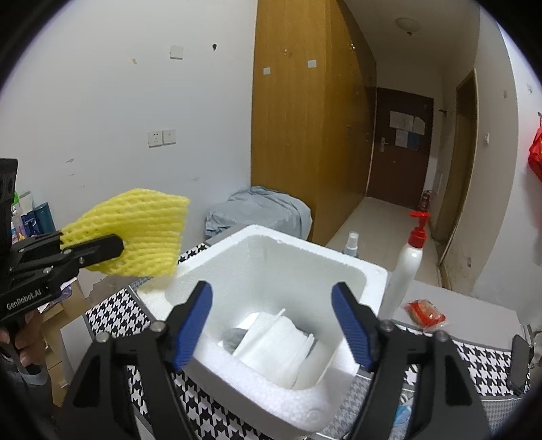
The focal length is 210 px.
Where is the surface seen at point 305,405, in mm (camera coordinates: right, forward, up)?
(18, 80, -94)

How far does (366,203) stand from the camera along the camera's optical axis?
124.96 inches

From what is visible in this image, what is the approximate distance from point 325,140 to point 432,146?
2.75m

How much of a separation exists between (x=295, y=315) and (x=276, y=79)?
4.980 feet

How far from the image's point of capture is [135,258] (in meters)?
0.13

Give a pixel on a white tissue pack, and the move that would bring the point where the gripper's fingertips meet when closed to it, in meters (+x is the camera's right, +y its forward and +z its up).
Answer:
(281, 342), offset (0.011, 0.087, -0.094)

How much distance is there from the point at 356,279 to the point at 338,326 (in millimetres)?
72

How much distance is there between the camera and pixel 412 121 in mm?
2533

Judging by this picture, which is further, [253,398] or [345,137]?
[345,137]

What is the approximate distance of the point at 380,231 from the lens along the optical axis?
2.33 meters

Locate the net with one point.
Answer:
(136,234)

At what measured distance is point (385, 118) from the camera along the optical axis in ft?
9.17

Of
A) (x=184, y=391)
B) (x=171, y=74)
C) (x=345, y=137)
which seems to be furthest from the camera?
(x=345, y=137)

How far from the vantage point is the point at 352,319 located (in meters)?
0.08

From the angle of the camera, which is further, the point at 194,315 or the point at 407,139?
the point at 407,139

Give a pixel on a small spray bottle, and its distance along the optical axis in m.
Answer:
(351, 244), 0.337 m

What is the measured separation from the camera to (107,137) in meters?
0.67

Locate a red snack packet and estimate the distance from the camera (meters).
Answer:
[423, 310], 0.292 meters

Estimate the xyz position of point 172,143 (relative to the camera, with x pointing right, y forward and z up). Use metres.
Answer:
(-0.559, 0.998, 0.489)

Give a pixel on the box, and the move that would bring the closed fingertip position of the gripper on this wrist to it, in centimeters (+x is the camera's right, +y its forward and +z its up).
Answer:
[339, 267], offset (7.0, 7.8, -0.3)

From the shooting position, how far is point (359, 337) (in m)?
0.07

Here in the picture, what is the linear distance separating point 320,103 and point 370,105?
1969 millimetres
